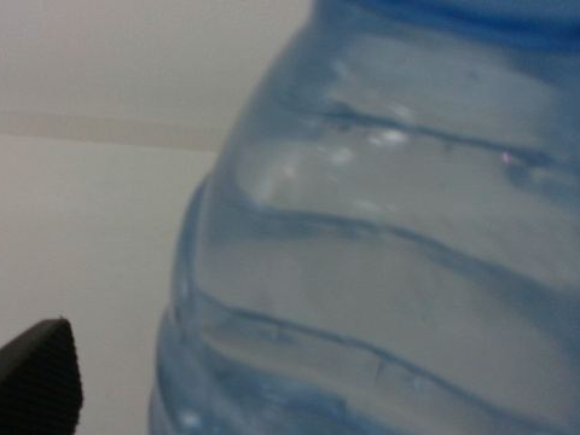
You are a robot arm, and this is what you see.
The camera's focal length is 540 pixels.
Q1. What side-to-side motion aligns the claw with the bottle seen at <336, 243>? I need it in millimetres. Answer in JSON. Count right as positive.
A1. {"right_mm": 31}

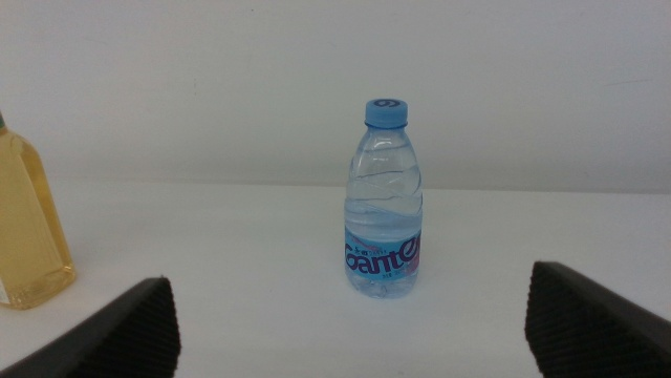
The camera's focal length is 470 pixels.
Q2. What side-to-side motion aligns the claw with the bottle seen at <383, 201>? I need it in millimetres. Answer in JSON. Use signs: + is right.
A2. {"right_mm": 29}

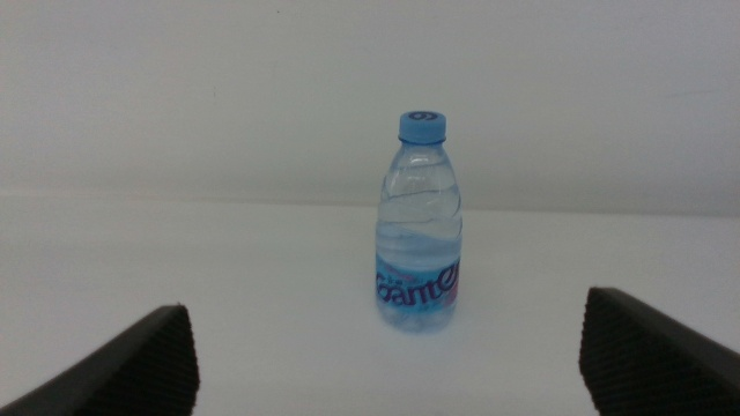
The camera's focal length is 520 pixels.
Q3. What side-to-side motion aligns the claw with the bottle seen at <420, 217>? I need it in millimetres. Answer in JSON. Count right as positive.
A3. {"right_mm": 28}

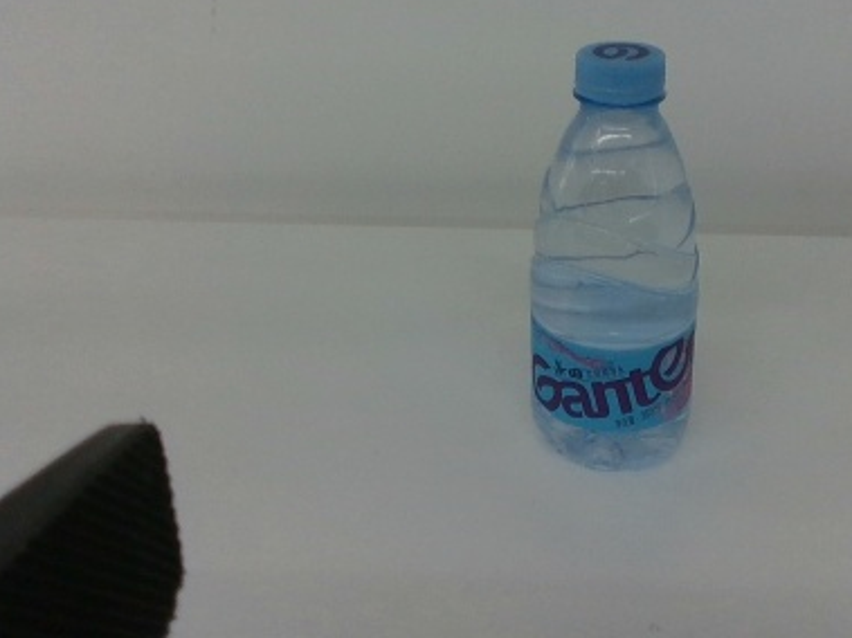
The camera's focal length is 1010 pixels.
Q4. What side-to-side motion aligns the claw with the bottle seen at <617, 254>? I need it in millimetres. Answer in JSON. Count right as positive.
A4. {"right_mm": 29}

